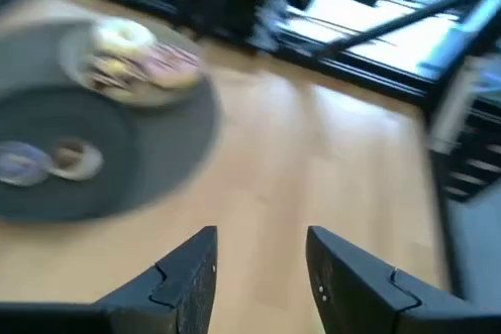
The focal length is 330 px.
Pushing the pink donut rightward: does that bring it nearer the image centre?
=> yes
Someone mistakenly called the bigger of these two the smaller one. Which did they call smaller, the dark plate near x=37, y=116 or the pink donut?
=> the dark plate
If a hook dragged the dark plate near x=37, y=116 horizontally until it reached the nearer side edge of the picture, would it move left or right?
=> left
To fill a windowsill from end to end, which would you need a smaller number of, the dark plate near x=37, y=116 or the pink donut?
=> the dark plate
